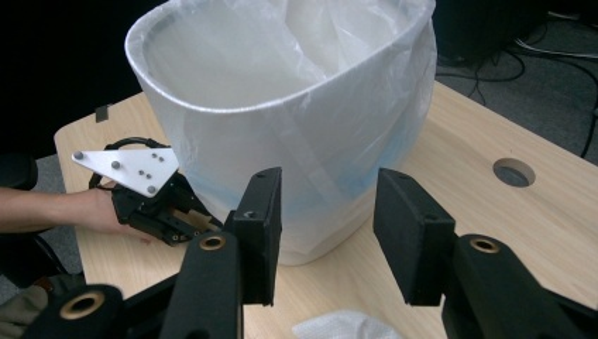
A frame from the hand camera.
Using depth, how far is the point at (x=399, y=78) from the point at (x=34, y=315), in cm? Around 53.4 centimeters
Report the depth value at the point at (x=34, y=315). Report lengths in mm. Around 409 millimeters
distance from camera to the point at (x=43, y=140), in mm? Around 1131 millimeters
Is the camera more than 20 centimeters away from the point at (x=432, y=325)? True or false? True
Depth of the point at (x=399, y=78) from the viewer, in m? Around 0.187 meters
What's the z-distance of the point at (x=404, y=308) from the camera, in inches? Around 12.2 inches
